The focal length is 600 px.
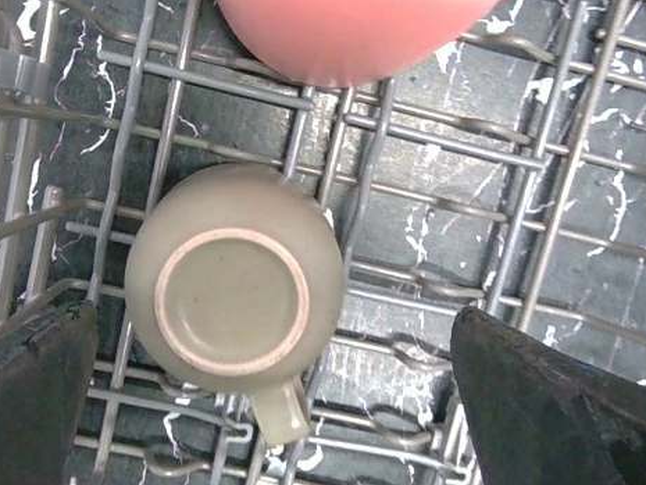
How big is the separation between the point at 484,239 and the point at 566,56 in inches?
2.69

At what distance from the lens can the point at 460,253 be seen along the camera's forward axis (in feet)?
0.74

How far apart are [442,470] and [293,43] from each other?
16.8cm

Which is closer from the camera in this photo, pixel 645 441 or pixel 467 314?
pixel 645 441

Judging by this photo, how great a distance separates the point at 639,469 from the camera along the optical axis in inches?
2.99

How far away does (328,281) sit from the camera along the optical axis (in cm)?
16.2

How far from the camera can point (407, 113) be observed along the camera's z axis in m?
0.21

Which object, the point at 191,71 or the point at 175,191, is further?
the point at 191,71

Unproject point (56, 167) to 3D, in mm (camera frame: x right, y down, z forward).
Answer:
(-92, -26, 202)

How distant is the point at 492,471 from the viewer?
0.410ft

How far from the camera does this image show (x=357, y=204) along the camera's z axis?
0.694ft

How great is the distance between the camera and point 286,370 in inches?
6.35

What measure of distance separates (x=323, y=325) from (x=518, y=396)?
62 millimetres

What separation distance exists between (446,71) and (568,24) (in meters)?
0.05

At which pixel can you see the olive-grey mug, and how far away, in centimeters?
(234, 284), 15.2 centimeters

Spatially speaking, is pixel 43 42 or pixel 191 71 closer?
pixel 43 42

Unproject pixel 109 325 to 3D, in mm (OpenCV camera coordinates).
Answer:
(-78, 30, 214)

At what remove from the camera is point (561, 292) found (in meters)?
0.23
